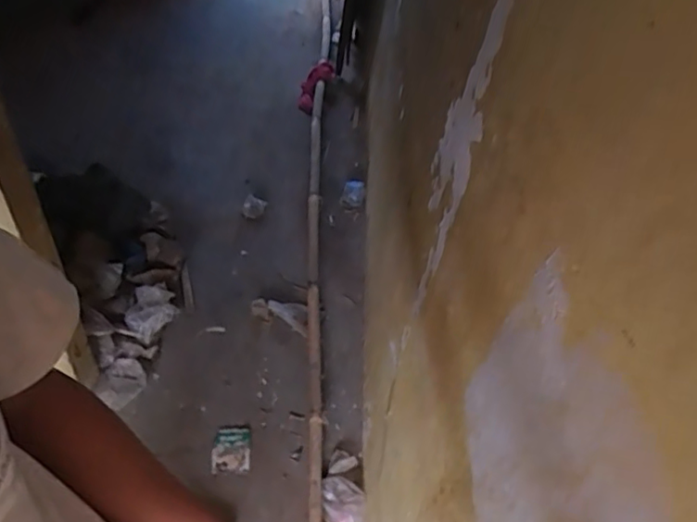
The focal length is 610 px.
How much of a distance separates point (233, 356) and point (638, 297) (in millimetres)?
1380

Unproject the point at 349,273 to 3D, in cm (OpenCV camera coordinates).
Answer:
(0.5, 4.1, 198.2)

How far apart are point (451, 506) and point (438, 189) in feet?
1.621

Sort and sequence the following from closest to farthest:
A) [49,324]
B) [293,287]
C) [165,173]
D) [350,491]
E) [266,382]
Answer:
[49,324] → [350,491] → [266,382] → [293,287] → [165,173]

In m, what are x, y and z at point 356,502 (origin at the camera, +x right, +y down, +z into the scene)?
(0.019, 0.585, 1.467)

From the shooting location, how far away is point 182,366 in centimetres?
164.4

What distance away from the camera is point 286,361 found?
166.9cm

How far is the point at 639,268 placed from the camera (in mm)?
427

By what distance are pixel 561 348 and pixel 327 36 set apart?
2243mm

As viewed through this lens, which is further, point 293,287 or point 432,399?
point 293,287

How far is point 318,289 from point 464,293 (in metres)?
0.984

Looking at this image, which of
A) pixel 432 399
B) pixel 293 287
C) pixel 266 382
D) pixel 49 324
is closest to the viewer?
pixel 49 324

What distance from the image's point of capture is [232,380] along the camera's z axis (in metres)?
1.635

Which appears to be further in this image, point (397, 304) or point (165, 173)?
point (165, 173)

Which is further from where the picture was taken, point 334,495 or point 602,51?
point 334,495

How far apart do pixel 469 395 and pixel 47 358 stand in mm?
518

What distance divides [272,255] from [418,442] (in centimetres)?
101.5

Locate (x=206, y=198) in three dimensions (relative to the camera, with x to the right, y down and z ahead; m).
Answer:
(-0.475, -0.209, 2.022)

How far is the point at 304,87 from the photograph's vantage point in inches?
92.07

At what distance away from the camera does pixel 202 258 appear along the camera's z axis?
6.346 feet

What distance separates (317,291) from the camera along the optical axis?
180.5 centimetres

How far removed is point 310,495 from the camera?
1476mm

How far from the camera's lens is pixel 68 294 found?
438 mm
